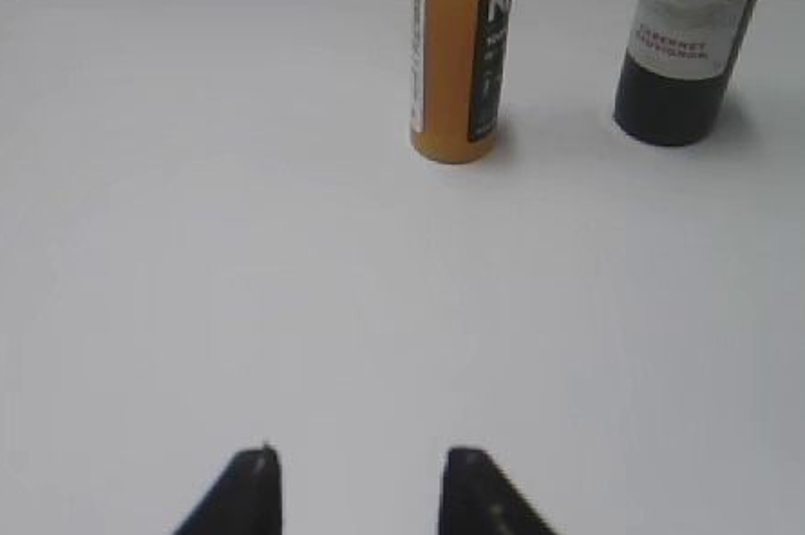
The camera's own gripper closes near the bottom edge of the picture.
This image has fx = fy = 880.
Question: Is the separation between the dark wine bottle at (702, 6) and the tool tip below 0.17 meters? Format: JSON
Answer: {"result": false}

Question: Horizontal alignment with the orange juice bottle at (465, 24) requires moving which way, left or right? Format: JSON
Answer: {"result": "right"}

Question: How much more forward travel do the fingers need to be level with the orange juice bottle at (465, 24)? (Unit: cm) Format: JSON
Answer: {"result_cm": 36.3}

